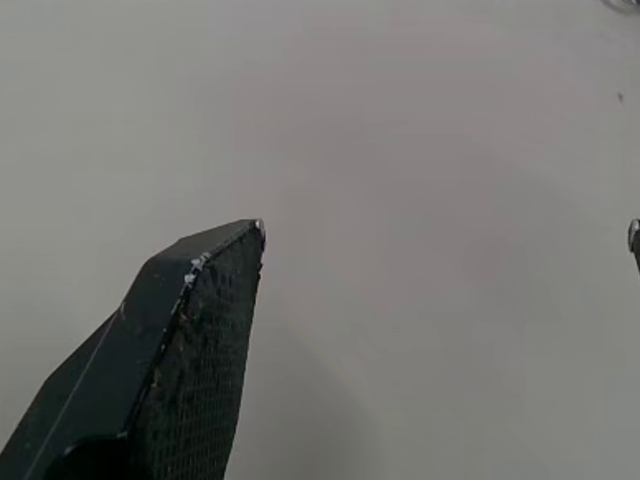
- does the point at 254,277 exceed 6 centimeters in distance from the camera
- Yes
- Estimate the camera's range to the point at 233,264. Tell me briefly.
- 8.7 centimeters, roughly.
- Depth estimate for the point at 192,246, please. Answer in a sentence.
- The depth is 8.5 centimeters.
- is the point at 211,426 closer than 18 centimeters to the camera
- Yes
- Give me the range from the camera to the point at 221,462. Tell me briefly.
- 8.1 centimeters, roughly.
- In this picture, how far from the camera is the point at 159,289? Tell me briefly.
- Close to 7.3 centimeters.
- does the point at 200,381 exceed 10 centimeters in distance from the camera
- No
